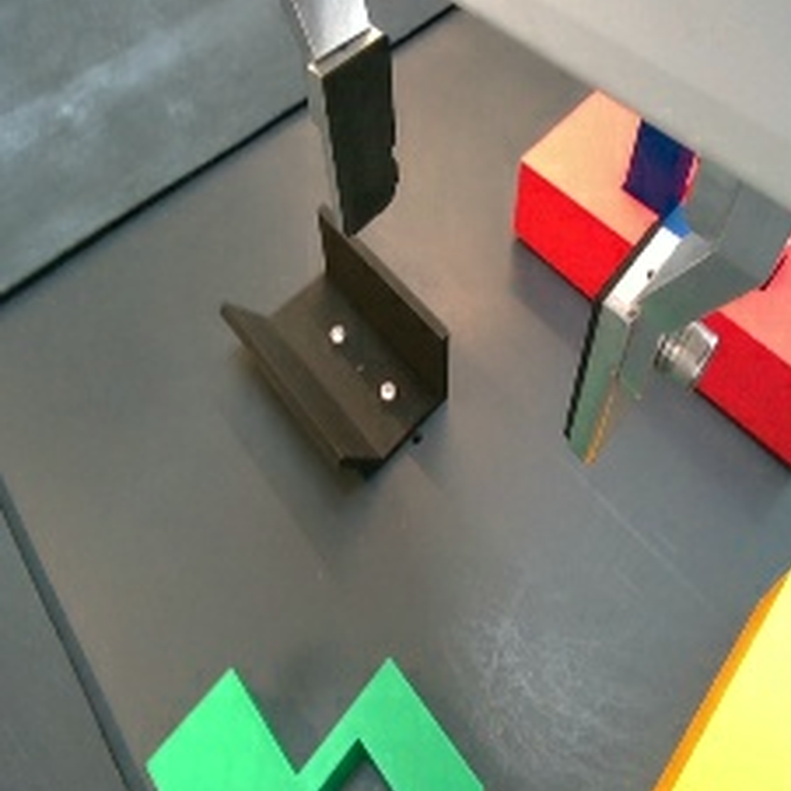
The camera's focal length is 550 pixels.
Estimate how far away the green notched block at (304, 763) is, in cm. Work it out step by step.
Real span ~ 13.7 cm
Endpoints: (148, 763), (463, 763)
Apparent span = 463 - 148 = 315 px
Depth = focal length * real span / apparent span = 550 * 13.7 / 315 = 23.9 cm
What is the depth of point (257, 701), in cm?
26.9
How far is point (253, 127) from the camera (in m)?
0.476
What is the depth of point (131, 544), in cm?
31.3
